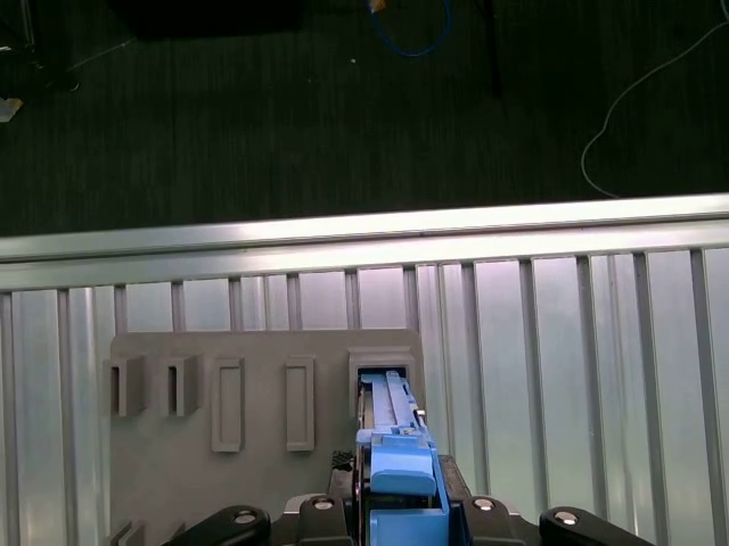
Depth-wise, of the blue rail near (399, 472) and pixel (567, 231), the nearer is the blue rail near (399, 472).
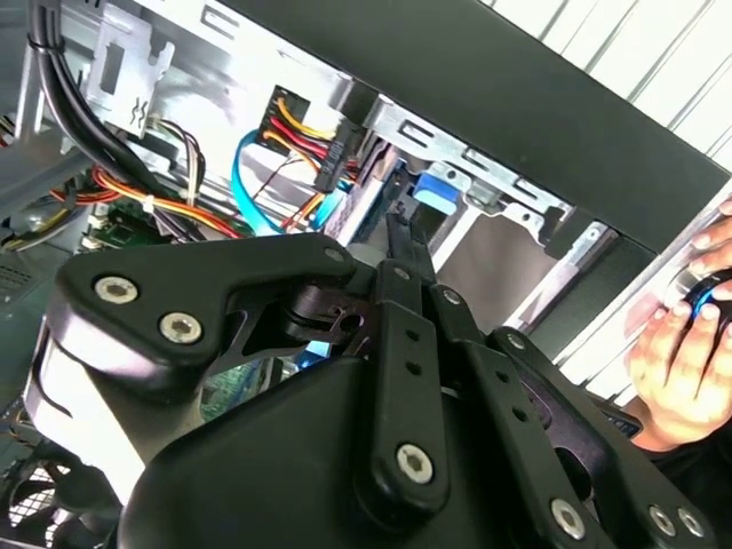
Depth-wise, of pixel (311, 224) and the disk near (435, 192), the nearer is the disk near (435, 192).
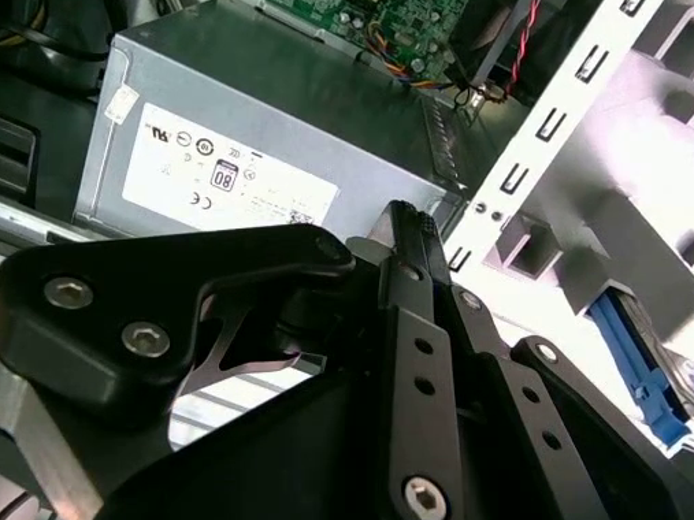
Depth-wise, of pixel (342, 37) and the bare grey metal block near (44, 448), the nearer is the bare grey metal block near (44, 448).
